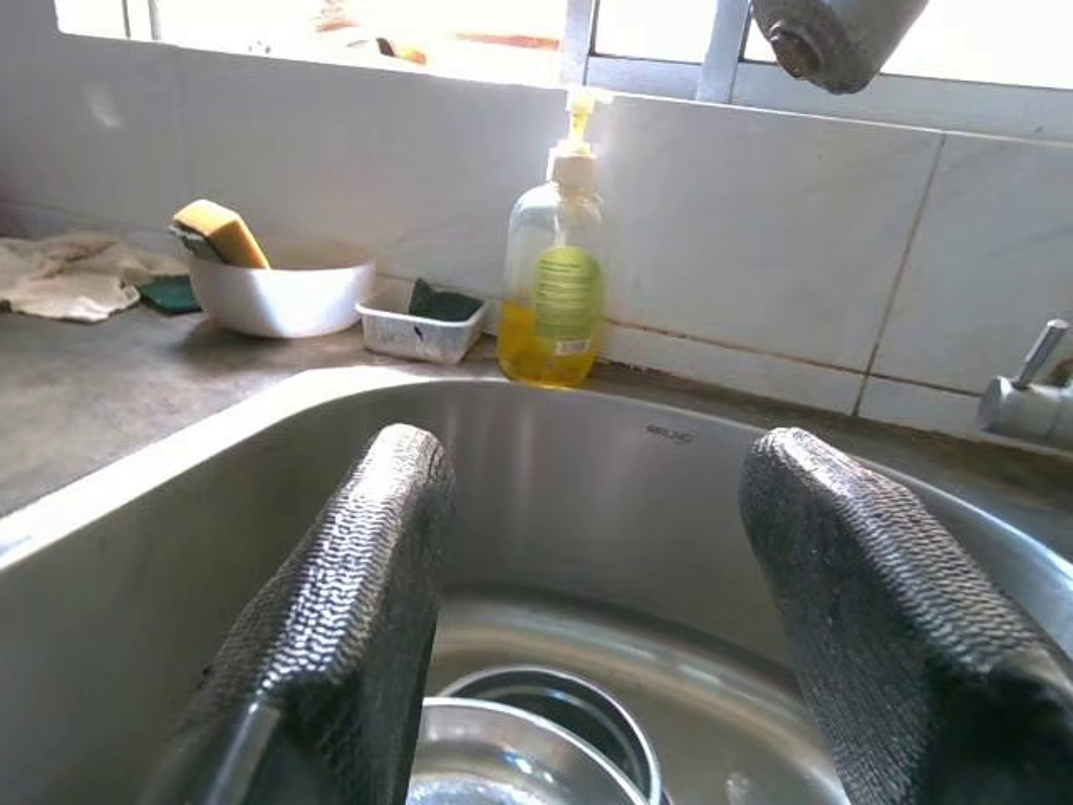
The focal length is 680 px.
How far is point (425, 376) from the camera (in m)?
0.46
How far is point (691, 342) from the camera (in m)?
0.50
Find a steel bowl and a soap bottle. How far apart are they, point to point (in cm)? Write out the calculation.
Steel bowl: at (487, 753), depth ≈ 36.4 cm
Soap bottle: at (557, 238), depth ≈ 43.9 cm
Difference in the image plane ≈ 29.7 cm
Depth difference = 43.9 - 36.4 = 7.5 cm
Straight-line distance = √(difference in the image plane² + depth difference²) = √(29.7² + 7.5²) = 30.6 cm
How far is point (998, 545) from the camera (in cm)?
35.9
